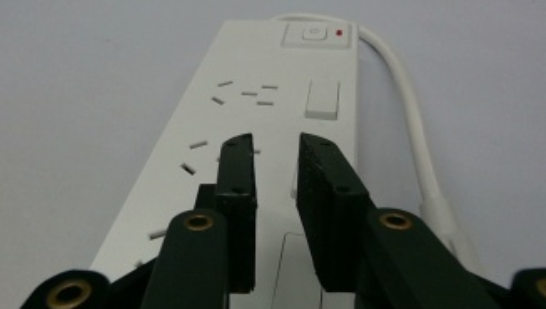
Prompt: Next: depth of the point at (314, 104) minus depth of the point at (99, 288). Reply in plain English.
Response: Looks like 10.7 centimeters.

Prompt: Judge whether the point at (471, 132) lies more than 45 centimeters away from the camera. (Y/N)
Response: N.

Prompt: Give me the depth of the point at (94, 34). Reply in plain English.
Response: 27.8 centimeters from the camera.

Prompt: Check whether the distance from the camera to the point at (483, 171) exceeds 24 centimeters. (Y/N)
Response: N.

